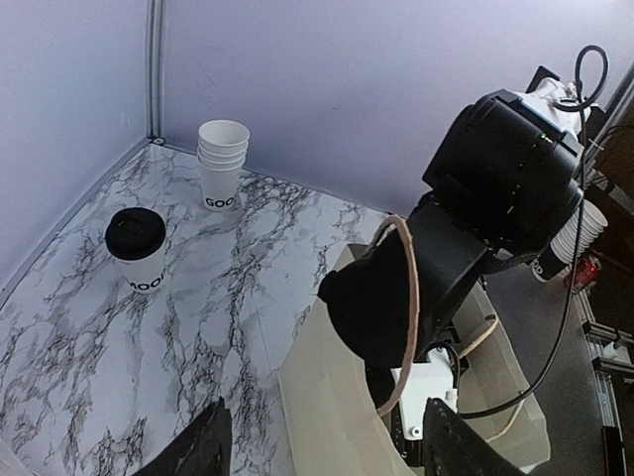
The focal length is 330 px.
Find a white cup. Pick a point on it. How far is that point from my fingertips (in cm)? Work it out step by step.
Where the fingertips would meet: pixel (326, 418), depth ~ 9.3 cm
White cup: pixel (219, 178), depth ~ 56.6 cm
Forward = object depth - fingertip depth = 56.6 - 9.3 = 47.3 cm
Right of the fingertips ~ -18.5 cm
Down from the fingertips ~ -16.9 cm
Straight-line distance = sqrt(forward**2 + right**2 + down**2) = sqrt(47.3**2 + (-18.5)**2 + (-16.9)**2) = 53.5 cm
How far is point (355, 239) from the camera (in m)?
0.674
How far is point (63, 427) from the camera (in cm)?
30.4
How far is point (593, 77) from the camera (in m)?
0.484
